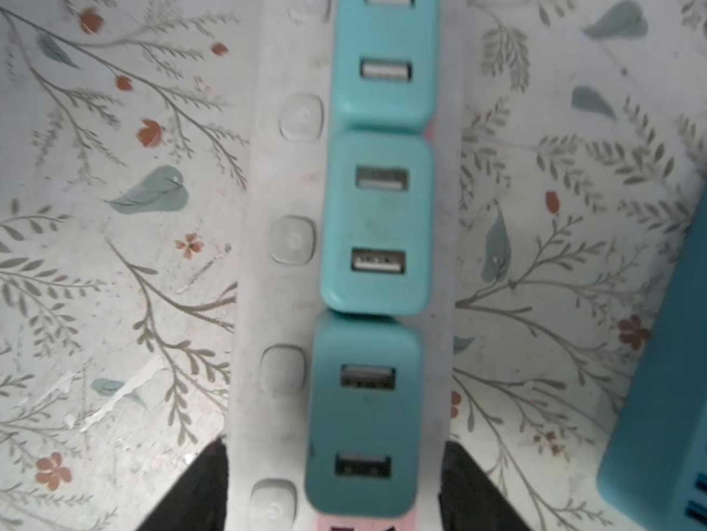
From the camera's view, the free teal socket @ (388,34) is located, with respect to the hand, on the right.
In image coordinates, the gripper lies on the following side of the white power strip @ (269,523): right.
In image terms, the vertical direction the white power strip must move to reach the free teal socket is up.
